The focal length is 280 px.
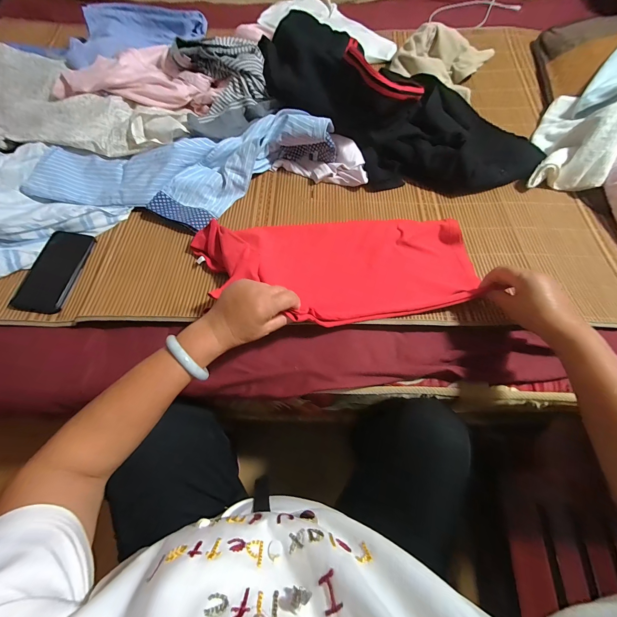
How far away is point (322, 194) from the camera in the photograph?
2.010 feet

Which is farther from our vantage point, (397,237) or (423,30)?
(423,30)

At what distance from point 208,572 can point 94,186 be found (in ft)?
2.258

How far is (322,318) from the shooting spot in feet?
1.427

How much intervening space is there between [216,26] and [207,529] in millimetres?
1246

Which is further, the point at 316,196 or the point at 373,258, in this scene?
the point at 316,196

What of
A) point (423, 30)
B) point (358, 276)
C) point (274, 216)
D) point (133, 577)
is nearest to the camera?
point (133, 577)

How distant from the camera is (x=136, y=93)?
61.6 cm

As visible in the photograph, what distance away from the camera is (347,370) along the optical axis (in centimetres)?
44.5

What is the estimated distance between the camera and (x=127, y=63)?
2.045 ft

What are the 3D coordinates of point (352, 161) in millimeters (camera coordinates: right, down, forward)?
(96, -321, 607)

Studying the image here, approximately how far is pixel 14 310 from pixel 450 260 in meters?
0.783

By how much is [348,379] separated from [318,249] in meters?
0.251

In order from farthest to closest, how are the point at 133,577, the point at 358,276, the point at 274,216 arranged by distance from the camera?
the point at 274,216, the point at 358,276, the point at 133,577

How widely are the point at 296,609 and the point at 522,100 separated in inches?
44.70

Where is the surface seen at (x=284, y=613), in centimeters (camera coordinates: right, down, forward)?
(-1.8, 23.5, 21.5)

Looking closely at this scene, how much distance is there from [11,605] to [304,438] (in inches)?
23.95

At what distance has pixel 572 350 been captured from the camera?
0.334 metres

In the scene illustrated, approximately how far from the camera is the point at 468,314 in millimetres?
474

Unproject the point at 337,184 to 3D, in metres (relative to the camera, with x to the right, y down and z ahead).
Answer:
(0.066, -0.278, 0.625)

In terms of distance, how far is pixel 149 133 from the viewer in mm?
592

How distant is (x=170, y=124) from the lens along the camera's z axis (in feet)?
1.899
